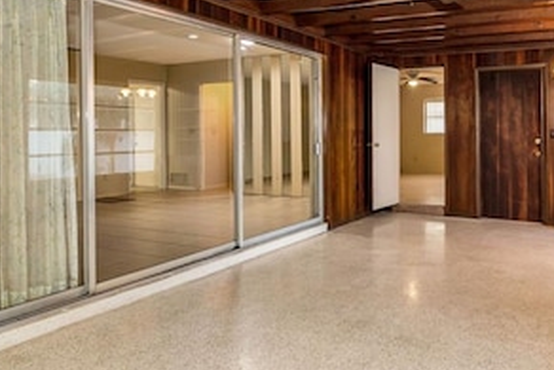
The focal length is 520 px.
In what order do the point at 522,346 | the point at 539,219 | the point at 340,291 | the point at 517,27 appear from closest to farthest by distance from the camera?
the point at 522,346, the point at 340,291, the point at 517,27, the point at 539,219

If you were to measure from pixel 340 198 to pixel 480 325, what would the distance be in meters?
4.04

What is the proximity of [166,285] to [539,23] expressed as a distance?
4.84 metres

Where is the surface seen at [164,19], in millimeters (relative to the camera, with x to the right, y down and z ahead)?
(-960, -1457, 4682)

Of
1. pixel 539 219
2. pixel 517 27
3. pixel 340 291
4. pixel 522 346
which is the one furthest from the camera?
pixel 539 219

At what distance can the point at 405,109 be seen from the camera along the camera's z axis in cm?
1455

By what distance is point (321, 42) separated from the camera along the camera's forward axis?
6.79m

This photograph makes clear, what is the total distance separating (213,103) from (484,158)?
14.1 ft

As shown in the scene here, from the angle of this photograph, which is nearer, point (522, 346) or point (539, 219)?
point (522, 346)

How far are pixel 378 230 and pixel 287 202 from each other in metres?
1.28

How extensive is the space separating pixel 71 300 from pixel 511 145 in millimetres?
6408

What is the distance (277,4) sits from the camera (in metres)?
5.36

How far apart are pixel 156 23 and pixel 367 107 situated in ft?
13.0

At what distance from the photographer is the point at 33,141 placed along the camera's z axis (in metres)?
3.62

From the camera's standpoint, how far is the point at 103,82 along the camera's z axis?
437cm

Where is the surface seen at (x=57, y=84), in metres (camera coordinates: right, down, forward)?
(-1.47, -0.70, 3.75)

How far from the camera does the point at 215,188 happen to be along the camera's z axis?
20.6ft

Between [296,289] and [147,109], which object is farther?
[147,109]

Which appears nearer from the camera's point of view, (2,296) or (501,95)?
(2,296)

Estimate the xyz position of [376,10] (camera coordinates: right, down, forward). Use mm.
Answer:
(1077, -1854, 5383)

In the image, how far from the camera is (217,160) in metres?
6.28

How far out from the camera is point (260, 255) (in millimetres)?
5691

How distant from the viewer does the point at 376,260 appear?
526cm
